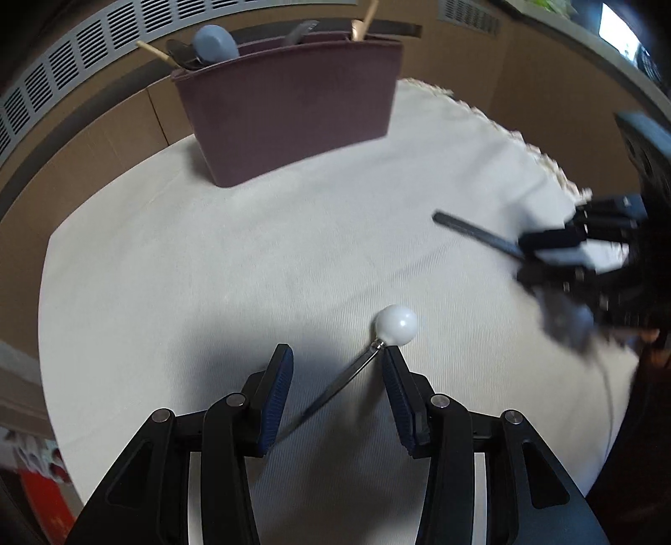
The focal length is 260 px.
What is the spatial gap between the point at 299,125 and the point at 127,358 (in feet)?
0.685

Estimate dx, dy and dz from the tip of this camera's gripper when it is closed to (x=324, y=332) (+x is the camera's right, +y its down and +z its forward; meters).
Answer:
(-0.006, -0.008, 0.009)

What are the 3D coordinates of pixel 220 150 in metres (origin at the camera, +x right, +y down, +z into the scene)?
(-0.082, -0.094, 0.153)

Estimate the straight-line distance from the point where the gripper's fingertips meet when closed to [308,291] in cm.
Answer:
4.0

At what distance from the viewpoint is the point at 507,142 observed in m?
0.238

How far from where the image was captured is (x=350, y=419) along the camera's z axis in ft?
0.384

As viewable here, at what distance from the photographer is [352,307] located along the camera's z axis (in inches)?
5.75

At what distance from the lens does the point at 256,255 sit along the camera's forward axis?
163 mm

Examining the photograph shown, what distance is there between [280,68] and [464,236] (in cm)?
17.4

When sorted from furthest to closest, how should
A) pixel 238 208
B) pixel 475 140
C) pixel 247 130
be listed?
pixel 475 140 → pixel 238 208 → pixel 247 130

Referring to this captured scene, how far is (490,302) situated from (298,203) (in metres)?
0.152

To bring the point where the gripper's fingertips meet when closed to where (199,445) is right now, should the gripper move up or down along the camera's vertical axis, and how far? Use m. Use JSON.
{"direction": "down", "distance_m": 0.019}

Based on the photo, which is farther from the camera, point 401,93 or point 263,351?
point 401,93

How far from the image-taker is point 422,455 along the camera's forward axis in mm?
65

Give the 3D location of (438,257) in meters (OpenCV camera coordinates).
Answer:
(0.068, -0.017, 0.162)

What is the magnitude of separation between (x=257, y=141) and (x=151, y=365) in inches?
6.71

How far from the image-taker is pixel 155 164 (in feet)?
0.733

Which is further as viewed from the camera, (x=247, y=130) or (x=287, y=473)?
(x=247, y=130)

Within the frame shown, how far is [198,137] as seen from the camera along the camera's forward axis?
137 mm

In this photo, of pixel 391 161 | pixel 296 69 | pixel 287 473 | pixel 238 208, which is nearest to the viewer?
pixel 287 473

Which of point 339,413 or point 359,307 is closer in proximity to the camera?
point 339,413

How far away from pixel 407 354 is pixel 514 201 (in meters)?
0.180

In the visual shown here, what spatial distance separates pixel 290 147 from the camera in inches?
7.20

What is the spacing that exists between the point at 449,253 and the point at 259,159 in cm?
15.6

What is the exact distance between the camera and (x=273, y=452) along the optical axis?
4.26 inches

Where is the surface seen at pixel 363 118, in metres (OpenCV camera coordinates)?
(0.024, -0.144, 0.193)

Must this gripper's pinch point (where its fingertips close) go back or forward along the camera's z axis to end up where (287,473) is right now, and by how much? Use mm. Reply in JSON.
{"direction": "back", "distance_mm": 27}
